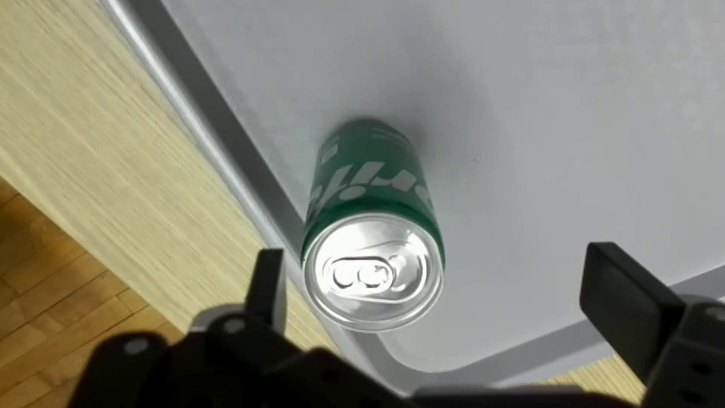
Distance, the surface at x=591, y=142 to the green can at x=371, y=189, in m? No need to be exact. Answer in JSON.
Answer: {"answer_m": 0.15}
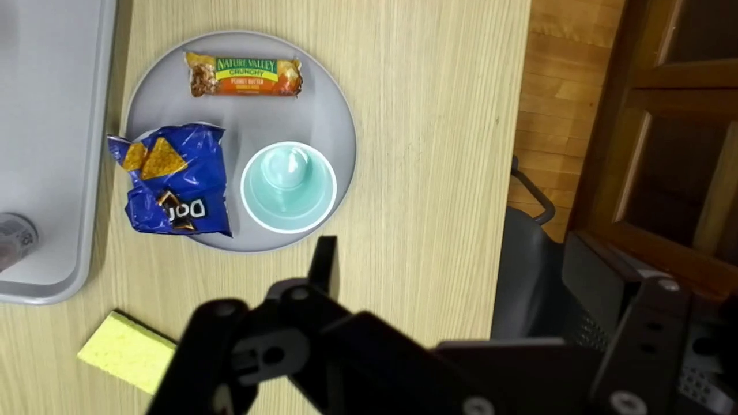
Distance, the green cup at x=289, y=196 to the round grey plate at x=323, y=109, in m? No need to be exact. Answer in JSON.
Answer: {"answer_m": 0.12}
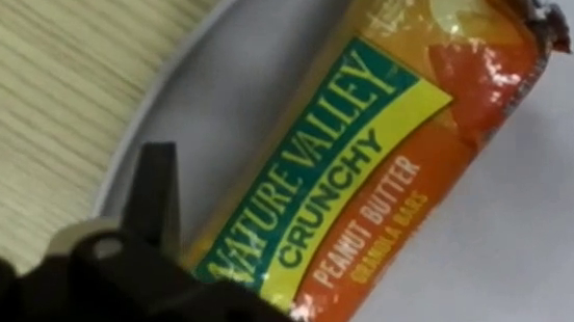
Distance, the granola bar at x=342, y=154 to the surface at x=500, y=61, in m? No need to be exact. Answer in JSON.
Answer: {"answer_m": 0.04}
